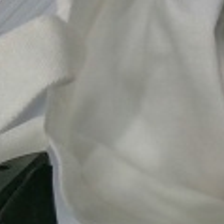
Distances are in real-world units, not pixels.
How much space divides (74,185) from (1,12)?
0.12 metres

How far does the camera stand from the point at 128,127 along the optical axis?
20.3 cm

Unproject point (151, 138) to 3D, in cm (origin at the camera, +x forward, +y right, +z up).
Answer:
(19.5, 1.9, -1.3)

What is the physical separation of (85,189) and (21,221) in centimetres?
8.0

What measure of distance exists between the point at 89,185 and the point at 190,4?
0.08 m

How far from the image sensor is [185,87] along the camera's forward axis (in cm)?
16.7

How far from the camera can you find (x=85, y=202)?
15.4 centimetres

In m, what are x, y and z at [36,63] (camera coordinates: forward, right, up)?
(0.129, -0.021, 0.014)

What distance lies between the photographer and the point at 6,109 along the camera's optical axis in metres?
0.12

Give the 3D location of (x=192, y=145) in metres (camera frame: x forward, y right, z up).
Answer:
(0.174, 0.035, -0.015)

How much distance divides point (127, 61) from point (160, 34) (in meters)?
0.04

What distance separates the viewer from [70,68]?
0.432 feet

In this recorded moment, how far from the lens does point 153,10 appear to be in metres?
0.17

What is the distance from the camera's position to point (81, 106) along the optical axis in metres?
0.20

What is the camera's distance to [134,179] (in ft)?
0.59

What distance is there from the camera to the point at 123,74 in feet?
0.67
